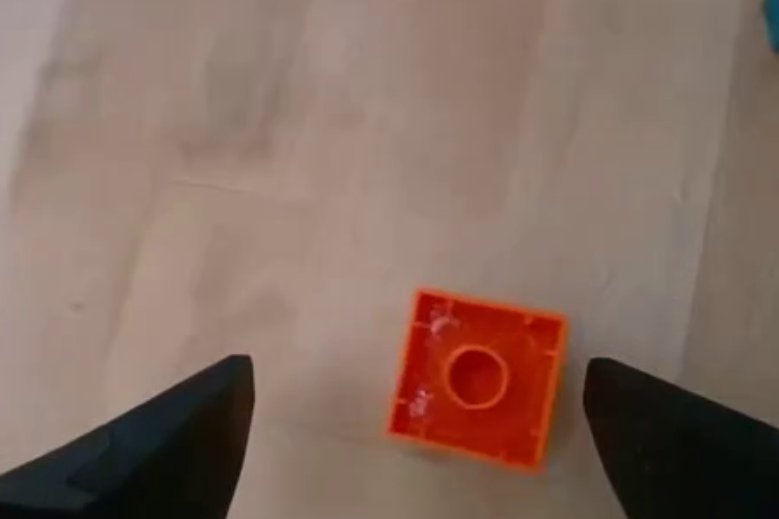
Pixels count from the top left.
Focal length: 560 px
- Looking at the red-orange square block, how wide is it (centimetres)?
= 3.1
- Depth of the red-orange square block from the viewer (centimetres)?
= 11.7
